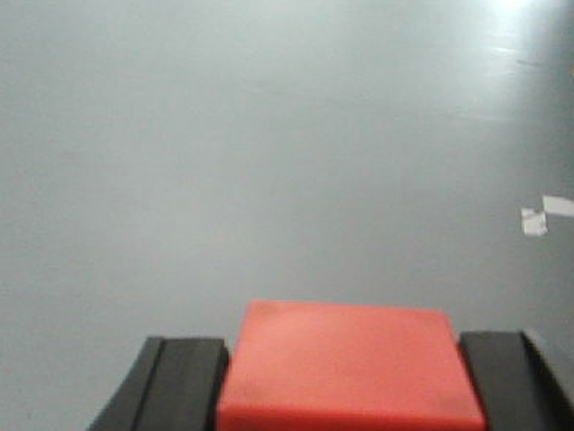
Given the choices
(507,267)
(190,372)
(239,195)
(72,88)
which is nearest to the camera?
(190,372)

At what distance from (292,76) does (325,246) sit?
0.596 metres

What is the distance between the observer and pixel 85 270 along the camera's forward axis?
55.11 inches

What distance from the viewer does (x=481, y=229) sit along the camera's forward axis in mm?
1444

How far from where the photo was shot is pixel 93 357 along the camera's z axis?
4.136ft

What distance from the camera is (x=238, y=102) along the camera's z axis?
1.765 meters

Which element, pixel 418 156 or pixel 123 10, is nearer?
pixel 418 156

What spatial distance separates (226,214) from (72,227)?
11.98 inches

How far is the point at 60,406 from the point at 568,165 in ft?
3.718

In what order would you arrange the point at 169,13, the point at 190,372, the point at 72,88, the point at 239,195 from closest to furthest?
the point at 190,372
the point at 239,195
the point at 72,88
the point at 169,13

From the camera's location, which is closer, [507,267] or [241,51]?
[507,267]

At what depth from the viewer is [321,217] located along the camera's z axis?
1.481 meters

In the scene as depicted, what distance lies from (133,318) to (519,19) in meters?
1.388

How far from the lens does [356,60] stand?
189.0 centimetres

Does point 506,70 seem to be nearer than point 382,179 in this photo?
No

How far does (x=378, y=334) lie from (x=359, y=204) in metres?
1.401

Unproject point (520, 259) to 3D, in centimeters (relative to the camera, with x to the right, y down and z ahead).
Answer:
(45.5, 8.7, 138.1)

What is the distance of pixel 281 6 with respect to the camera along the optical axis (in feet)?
6.894

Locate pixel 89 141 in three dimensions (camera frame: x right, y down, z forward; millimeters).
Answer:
(-444, -168, 1669)

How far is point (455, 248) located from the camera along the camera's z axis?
140.8 cm

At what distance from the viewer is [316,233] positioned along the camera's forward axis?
1448 mm

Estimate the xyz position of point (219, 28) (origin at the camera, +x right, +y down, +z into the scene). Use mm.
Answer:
(-188, -523, 2014)

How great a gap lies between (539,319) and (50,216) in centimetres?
97.6
